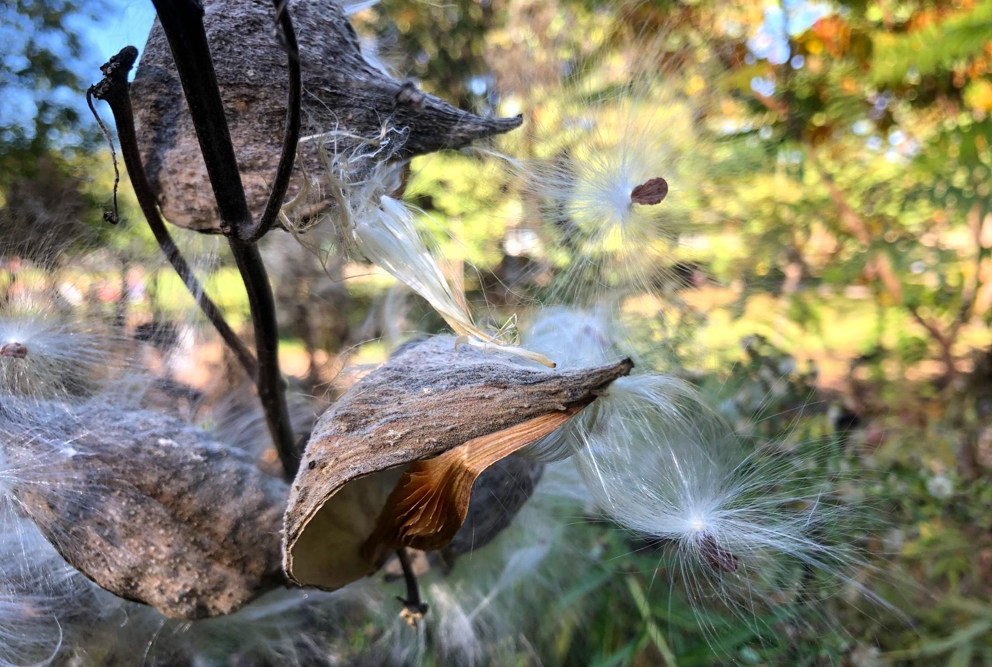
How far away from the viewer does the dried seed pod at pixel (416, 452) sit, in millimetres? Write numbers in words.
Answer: one hundred twenty-three millimetres
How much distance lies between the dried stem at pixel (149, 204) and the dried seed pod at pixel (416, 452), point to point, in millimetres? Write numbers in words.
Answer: seventy-six millimetres
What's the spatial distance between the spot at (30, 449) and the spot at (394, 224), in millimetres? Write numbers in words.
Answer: eighty-eight millimetres
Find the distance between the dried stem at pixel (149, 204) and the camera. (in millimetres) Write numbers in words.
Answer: one hundred forty-eight millimetres
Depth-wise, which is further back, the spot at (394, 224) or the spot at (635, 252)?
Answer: the spot at (635, 252)
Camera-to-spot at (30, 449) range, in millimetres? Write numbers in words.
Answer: one hundred fifty-two millimetres
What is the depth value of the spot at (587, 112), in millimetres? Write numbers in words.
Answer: one hundred ninety-three millimetres
